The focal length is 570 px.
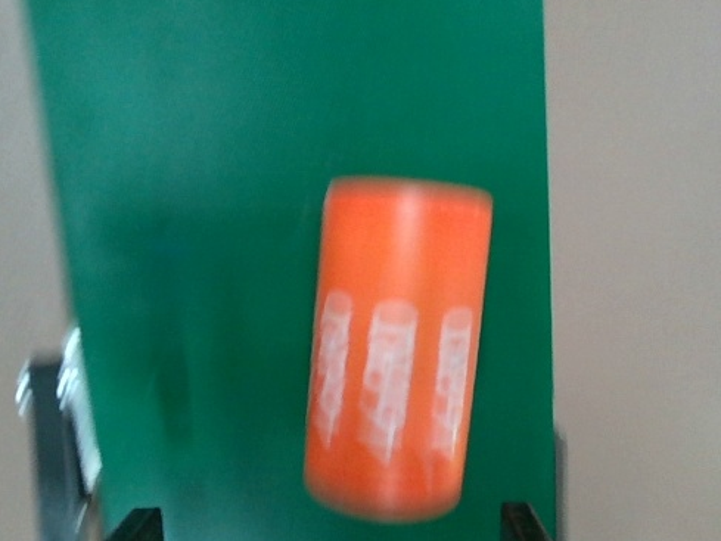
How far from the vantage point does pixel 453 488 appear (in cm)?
15.9

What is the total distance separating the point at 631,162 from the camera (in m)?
0.273

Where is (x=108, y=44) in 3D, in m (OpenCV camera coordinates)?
(-0.069, -0.062, 0.161)

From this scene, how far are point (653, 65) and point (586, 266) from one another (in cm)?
10.0

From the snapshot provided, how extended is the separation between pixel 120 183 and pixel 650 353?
25.4cm

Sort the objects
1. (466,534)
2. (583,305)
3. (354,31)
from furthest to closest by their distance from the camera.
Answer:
1. (583,305)
2. (466,534)
3. (354,31)

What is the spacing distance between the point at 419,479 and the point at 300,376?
0.050 metres

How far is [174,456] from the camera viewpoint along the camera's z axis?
173 millimetres

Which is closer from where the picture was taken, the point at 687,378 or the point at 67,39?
the point at 67,39

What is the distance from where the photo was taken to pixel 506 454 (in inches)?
7.59

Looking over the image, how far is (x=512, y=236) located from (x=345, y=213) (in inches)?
2.43

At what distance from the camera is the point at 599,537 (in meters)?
0.285

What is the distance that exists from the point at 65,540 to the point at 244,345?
0.299 ft

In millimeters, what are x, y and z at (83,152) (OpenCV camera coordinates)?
(-77, -33, 162)

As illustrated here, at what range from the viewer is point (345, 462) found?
15.4 cm

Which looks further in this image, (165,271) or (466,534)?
(466,534)

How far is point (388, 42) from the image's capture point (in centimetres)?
17.5

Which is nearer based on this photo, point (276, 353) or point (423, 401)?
point (423, 401)

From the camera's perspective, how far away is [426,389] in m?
0.151

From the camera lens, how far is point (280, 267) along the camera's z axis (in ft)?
0.571

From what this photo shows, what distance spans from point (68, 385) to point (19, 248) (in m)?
0.064

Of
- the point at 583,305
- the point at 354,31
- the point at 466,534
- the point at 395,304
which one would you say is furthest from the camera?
the point at 583,305

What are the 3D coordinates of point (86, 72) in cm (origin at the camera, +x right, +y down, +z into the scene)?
(-7.5, -5.4, 16.0)
